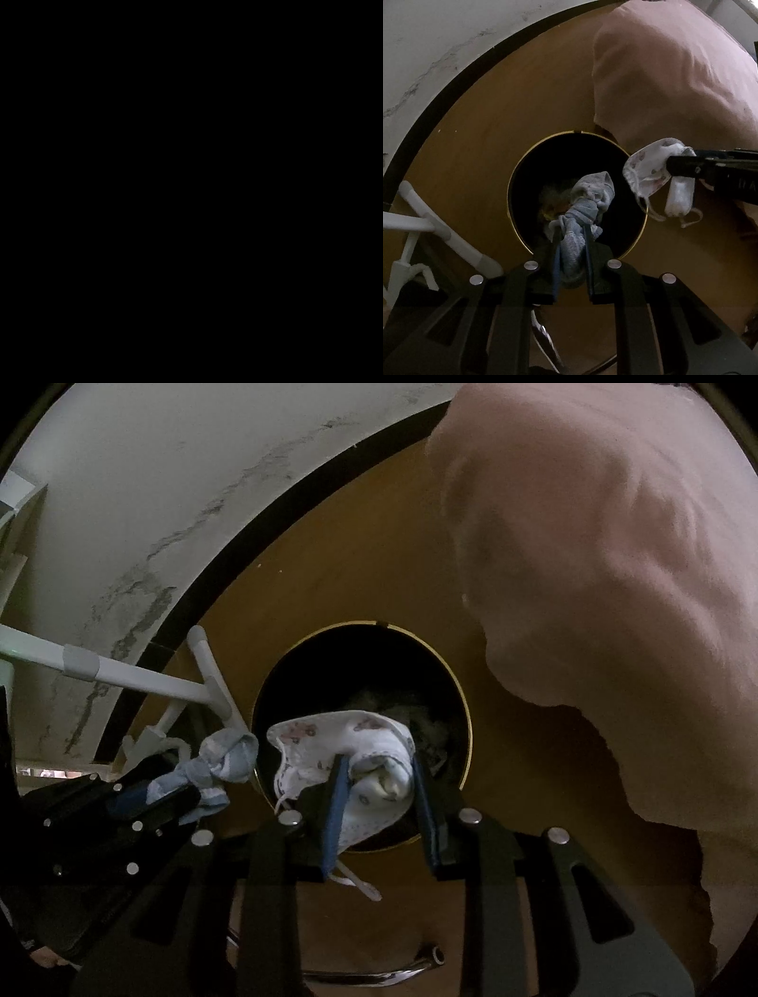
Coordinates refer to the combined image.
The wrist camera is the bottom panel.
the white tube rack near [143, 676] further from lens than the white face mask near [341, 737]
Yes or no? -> yes
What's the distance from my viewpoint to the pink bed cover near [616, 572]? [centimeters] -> around 10.8 centimeters
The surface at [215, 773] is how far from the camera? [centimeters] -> around 13.9 centimeters
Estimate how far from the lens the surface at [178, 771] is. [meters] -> around 0.141 meters
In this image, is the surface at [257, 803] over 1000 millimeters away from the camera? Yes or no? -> no
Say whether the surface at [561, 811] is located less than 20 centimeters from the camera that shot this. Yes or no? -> no
